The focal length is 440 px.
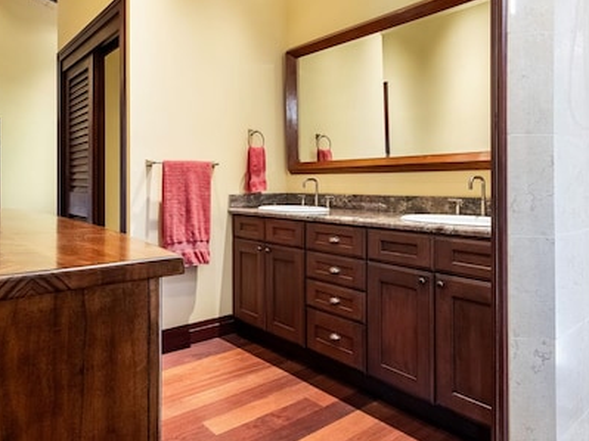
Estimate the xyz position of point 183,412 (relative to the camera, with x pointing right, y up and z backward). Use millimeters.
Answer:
(-513, -880, -2080)

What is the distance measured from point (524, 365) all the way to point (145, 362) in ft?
3.72

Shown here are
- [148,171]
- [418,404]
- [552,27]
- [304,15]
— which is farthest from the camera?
[304,15]

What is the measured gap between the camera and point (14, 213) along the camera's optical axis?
1943 mm

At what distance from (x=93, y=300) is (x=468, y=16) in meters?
2.41

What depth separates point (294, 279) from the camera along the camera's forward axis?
8.55 ft

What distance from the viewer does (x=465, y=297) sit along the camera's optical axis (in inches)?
71.1

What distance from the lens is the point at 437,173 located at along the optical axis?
8.07ft

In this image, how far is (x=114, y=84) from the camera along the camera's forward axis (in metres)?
3.42

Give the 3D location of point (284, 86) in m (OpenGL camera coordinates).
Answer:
(-0.08, 1.05, -3.34)

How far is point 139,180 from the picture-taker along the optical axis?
2.66 m

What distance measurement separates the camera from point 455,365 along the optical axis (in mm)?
1859

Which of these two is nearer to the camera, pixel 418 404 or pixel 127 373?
pixel 127 373

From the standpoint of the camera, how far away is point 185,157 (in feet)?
9.37

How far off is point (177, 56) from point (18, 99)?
333 cm

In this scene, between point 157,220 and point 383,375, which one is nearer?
point 383,375

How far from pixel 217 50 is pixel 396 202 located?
1601 millimetres

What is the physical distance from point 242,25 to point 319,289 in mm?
1975

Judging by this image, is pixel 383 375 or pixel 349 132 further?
pixel 349 132

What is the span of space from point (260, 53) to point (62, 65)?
2035mm

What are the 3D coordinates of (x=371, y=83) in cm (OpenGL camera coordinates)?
(50, 91, -283)

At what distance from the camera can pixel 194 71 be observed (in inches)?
113

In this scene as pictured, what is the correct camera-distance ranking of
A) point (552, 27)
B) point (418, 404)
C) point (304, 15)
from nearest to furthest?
point (552, 27), point (418, 404), point (304, 15)
